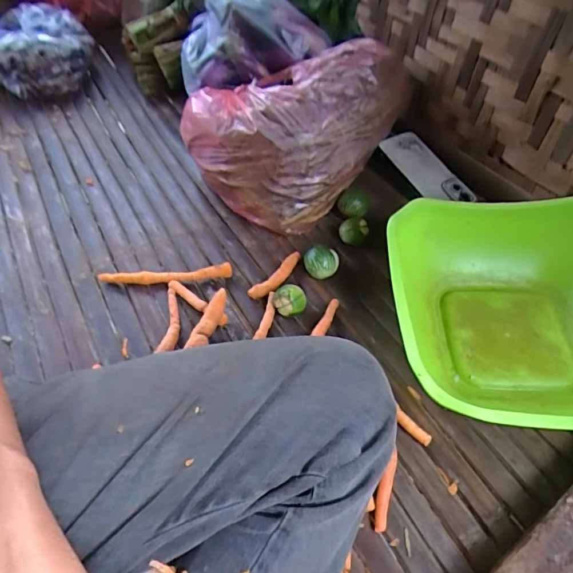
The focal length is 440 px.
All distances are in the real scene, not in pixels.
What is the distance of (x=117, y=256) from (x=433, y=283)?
1.432 feet

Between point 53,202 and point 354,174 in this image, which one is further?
point 53,202

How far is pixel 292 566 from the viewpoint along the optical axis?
293mm

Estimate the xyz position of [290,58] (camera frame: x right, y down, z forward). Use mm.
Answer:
(6, -368, 715)

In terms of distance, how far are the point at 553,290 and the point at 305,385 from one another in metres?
0.393

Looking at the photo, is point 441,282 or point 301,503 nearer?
point 301,503

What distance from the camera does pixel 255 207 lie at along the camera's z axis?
0.613 meters

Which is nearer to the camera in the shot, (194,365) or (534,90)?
(194,365)

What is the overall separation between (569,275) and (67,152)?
2.694 feet

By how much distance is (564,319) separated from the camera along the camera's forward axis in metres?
0.533

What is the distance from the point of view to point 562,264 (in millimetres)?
542

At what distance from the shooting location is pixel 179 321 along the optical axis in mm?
551

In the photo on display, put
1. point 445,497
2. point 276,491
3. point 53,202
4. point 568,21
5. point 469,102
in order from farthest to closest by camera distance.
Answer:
1. point 53,202
2. point 469,102
3. point 568,21
4. point 445,497
5. point 276,491

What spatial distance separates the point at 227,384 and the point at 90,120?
0.770 m

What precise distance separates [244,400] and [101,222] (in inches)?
18.82

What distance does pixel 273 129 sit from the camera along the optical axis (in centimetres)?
55.3

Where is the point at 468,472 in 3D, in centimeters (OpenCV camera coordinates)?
(17.8, 18.2, 43.6)

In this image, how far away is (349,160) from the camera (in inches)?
23.73

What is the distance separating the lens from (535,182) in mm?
584

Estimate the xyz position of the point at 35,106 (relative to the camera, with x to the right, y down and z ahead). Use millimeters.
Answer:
(-512, -366, 905)

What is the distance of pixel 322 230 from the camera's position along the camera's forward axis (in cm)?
64.8

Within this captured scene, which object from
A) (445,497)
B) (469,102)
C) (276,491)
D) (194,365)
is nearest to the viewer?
(276,491)

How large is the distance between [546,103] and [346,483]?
510 mm
